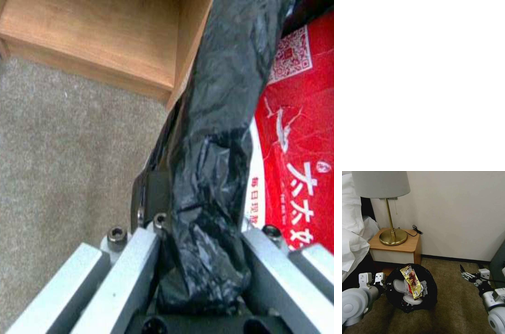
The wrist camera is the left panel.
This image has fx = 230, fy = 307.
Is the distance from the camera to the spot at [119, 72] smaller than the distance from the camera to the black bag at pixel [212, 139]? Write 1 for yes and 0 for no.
0
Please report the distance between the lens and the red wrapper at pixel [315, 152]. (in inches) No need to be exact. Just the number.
6
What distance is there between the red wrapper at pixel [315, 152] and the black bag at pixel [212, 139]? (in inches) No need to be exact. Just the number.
5
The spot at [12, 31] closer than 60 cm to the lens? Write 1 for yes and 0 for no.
1
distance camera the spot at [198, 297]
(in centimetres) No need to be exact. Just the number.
7
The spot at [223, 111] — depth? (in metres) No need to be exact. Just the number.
0.08
